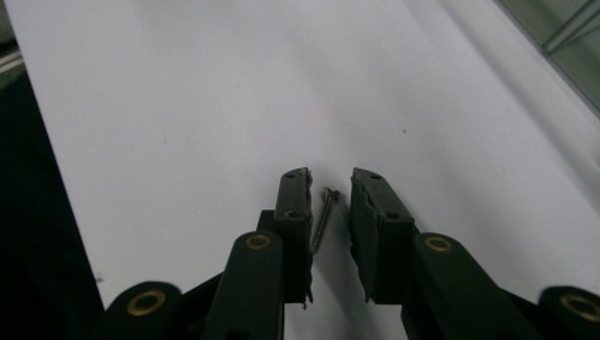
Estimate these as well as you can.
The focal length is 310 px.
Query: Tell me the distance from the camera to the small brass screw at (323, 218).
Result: 112 mm
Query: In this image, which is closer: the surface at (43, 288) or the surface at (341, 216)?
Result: the surface at (341, 216)
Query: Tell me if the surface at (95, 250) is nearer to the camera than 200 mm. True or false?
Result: true
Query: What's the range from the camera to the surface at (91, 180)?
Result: 125 mm
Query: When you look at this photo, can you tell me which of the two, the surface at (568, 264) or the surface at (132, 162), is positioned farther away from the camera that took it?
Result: the surface at (132, 162)
